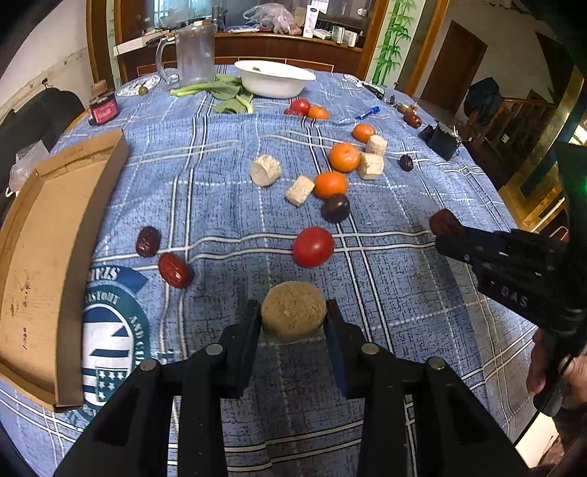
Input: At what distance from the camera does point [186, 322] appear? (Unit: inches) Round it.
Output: Approx. 5 inches
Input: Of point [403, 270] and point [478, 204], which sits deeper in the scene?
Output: Point [478, 204]
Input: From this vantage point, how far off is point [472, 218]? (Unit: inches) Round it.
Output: Approx. 10 inches
